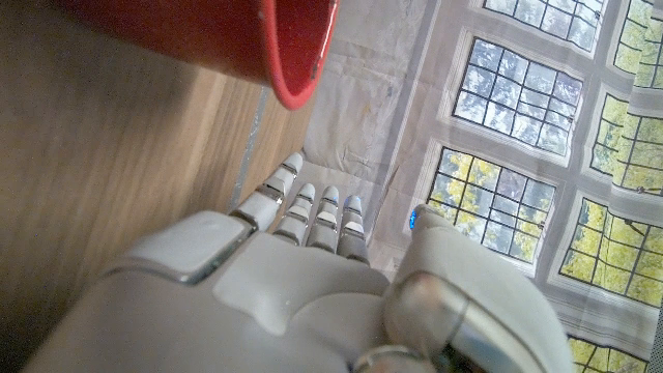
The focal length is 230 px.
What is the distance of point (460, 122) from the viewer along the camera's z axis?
19.61 inches

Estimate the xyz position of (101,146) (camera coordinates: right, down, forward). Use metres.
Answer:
(-0.101, -0.019, 0.099)

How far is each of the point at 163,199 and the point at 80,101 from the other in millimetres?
66

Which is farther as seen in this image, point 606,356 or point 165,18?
point 606,356

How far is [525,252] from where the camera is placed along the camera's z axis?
49.5cm

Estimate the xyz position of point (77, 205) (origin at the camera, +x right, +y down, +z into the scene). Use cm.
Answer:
(-10.8, 0.4, 9.6)

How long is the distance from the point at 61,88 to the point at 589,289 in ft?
2.67

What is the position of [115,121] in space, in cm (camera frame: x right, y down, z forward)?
(-9.8, -3.0, 10.2)

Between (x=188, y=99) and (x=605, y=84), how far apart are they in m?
0.82

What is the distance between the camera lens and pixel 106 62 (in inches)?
3.66

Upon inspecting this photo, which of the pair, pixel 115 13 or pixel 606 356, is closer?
pixel 115 13

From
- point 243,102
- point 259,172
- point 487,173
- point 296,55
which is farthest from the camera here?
point 487,173

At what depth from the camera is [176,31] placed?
74mm

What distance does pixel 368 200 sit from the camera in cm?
49.3

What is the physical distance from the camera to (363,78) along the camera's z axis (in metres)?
0.51

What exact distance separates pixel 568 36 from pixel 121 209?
0.82 metres

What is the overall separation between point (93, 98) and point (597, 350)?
2.838 ft

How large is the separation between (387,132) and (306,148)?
0.596 feet

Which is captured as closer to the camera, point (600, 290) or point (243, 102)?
point (243, 102)

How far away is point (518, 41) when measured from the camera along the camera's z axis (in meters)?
0.51

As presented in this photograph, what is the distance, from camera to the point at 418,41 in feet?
1.67

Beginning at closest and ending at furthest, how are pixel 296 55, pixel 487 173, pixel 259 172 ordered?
pixel 296 55 → pixel 259 172 → pixel 487 173

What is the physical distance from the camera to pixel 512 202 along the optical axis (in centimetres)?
49.6
